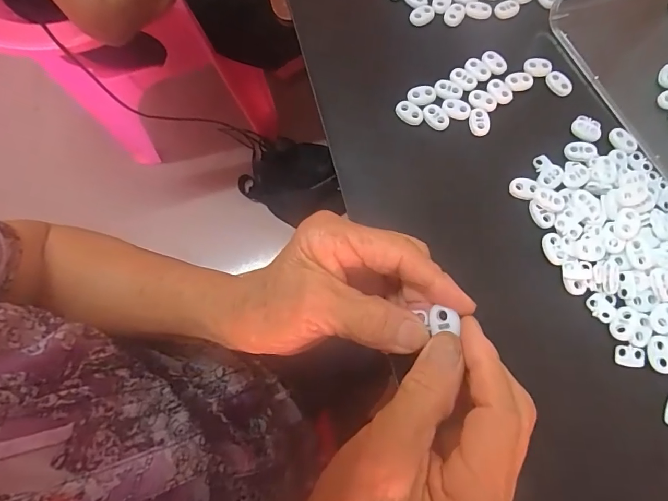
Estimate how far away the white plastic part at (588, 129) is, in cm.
32.2
